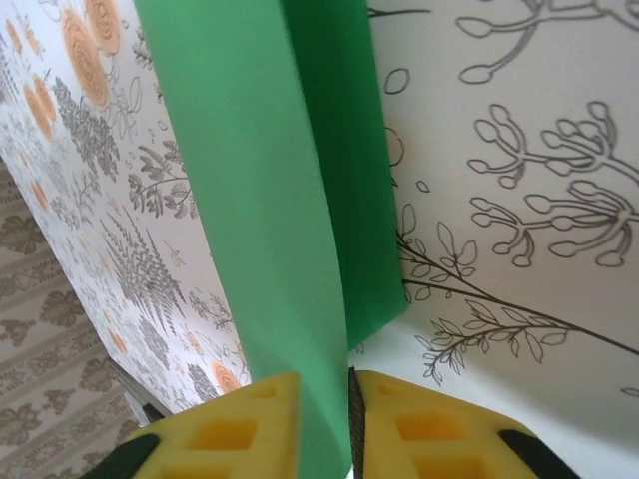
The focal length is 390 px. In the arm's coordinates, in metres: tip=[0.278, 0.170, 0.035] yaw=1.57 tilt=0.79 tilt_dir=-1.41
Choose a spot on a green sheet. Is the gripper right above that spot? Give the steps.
Green sheet: pixel (250, 140)
Where the gripper would land: (333, 382)
Offset right in the image ≈ -0.038 m
Offset up in the image ≈ 0.049 m
Image right, in the arm's axes = (cos(yaw), sin(yaw)) = (cos(1.57), sin(1.57)) = (0.001, 1.000)
Image up, in the arm's axes = (-sin(yaw), cos(yaw)) = (-1.000, 0.001)
Move = offset right · image right + offset up · image up = -0.038 · (0.001, 1.000) + 0.049 · (-1.000, 0.001) = (-0.049, -0.038) m
Goal = tip + move = (0.278, 0.170) + (-0.049, -0.038) = (0.229, 0.132) m
Length of the move = √((-0.049)² + (-0.038)²) = 0.062 m
Lined up (within 0.02 m)? 0.062 ≥ 0.02, so no
